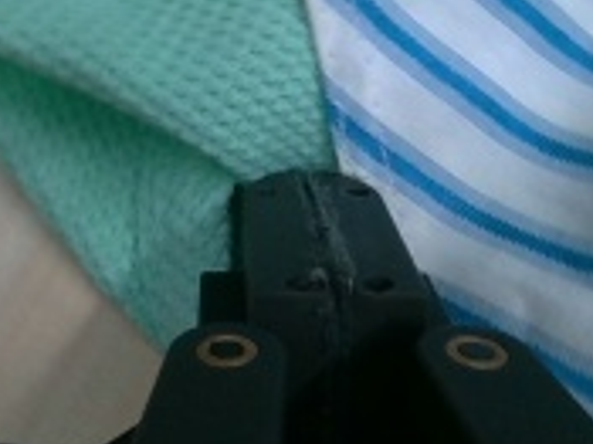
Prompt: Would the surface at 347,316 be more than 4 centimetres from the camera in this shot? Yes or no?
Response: yes

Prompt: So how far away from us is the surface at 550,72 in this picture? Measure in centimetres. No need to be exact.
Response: ~10 centimetres

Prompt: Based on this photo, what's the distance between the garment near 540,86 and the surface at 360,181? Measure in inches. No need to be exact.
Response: ~1 inch

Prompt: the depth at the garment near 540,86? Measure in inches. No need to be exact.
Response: ~4 inches

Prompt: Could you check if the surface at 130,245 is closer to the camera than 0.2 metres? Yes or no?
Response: yes

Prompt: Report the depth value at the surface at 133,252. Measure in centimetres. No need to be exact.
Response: ~10 centimetres

